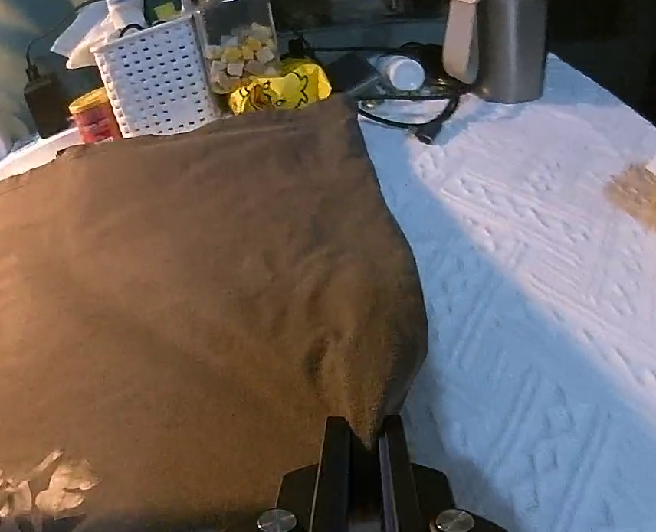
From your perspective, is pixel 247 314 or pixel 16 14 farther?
pixel 16 14

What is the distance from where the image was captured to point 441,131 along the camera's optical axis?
1.134ft

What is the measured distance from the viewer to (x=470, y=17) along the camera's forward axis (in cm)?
32.8

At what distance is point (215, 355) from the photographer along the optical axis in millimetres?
184

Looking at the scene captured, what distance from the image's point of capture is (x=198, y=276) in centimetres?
22.3

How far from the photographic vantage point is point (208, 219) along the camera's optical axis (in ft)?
0.859

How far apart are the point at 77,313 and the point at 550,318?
22.9cm

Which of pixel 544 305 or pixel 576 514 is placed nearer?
pixel 576 514

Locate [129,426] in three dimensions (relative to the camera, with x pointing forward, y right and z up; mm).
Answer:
(162, -77, -60)

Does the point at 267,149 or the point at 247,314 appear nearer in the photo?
the point at 247,314

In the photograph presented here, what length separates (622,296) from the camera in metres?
0.194

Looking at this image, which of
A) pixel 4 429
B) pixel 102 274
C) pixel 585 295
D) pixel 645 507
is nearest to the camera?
pixel 645 507

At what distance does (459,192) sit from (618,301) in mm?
120

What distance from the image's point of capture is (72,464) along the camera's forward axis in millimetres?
150

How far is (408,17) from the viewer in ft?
2.074

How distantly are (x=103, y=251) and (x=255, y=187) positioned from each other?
9.9cm

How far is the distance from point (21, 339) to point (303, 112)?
0.256 meters

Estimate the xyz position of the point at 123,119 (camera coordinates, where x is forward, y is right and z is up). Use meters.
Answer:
(0.409, -0.196, 0.142)

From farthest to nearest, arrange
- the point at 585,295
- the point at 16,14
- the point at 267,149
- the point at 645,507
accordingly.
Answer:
1. the point at 16,14
2. the point at 267,149
3. the point at 585,295
4. the point at 645,507

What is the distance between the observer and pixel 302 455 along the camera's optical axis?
144 millimetres

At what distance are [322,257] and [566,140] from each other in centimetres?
22.9

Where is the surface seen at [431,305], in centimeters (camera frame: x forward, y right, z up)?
(21.1, 4.7, -1.8)

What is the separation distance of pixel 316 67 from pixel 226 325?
278 mm
